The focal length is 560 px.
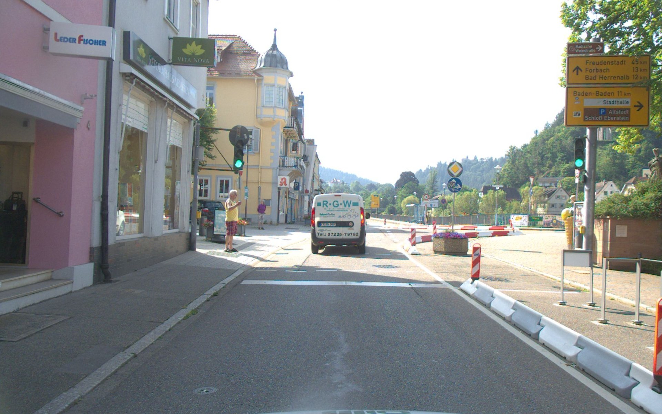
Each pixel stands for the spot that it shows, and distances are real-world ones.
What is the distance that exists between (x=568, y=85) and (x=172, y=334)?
1327cm

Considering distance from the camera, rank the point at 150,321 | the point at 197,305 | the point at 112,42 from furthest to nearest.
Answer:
the point at 197,305 > the point at 112,42 > the point at 150,321

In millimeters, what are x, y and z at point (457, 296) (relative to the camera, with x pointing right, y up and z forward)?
(2074, -1512, 9521)

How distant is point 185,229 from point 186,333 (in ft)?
29.8

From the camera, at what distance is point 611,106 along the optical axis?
15429mm

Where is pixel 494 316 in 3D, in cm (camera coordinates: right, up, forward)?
(224, -152, 790)

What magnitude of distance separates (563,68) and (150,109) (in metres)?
11.3

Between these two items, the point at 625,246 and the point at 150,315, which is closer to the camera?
the point at 150,315

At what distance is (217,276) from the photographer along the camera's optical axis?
36.7ft

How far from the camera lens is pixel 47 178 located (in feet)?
27.7

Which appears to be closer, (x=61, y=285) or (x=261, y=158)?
(x=61, y=285)

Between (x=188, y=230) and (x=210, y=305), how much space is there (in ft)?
24.6

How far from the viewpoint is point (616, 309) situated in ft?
28.8

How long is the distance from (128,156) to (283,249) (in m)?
8.33

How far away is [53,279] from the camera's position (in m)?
8.39

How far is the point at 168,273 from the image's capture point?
36.3ft

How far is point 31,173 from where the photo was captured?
332 inches

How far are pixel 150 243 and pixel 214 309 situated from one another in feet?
15.0

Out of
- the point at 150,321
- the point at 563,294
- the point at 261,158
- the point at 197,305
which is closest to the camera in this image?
the point at 150,321

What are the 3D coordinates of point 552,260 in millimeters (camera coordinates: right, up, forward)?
(6312, -1580, 16296)

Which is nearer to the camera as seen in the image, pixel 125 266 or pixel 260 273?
pixel 125 266

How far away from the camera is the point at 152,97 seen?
1205 centimetres

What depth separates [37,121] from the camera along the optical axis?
843cm
